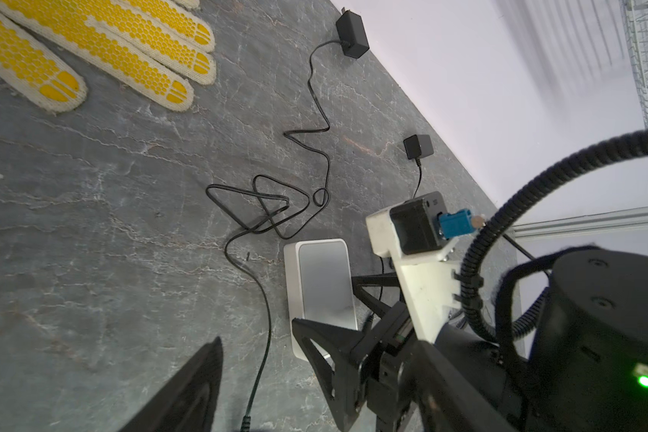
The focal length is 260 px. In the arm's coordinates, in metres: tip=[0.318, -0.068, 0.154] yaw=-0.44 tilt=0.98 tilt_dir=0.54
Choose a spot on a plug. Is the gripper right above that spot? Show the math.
Plug: pixel (245, 419)
Going straight down, the gripper lands at: (192, 327)
Offset right in the picture ≈ 0.047 m
Offset up in the picture ≈ -0.067 m
Picture right, in the arm's axes = (cos(yaw), sin(yaw)) = (cos(-0.44), sin(-0.44)) = (0.905, -0.426)
Picture up, in the arm's axes = (-sin(yaw), cos(yaw)) = (0.426, 0.905)
Move = offset right × picture right + offset up × picture up = 0.047 × (0.905, -0.426) + (-0.067) × (0.426, 0.905) = (0.014, -0.081) m
New position = tip + move = (0.318, -0.068) + (0.014, -0.081) = (0.332, -0.149) m
Length of the move = √(0.014² + (-0.081)²) = 0.082 m
Lined up (within 0.02 m)? 0.082 ≥ 0.02, so no
